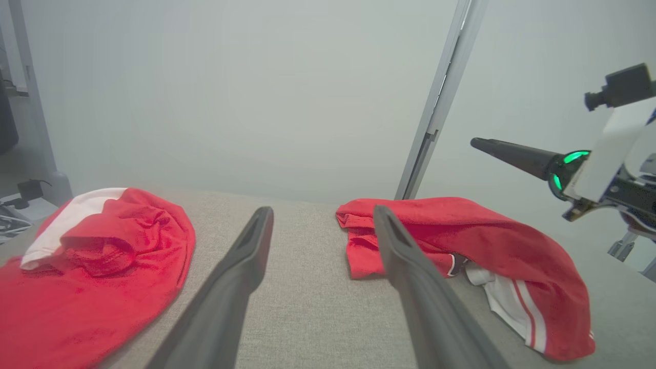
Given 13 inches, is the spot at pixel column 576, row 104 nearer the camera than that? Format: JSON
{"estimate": false}
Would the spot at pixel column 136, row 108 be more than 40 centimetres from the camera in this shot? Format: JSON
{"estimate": true}
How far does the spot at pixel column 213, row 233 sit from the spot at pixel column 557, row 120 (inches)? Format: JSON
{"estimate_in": 38.3}
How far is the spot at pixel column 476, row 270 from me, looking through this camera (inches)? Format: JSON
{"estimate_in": 12.3}
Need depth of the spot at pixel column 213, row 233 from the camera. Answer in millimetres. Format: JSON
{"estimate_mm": 322}
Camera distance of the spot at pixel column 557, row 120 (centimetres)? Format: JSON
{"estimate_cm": 73.0}
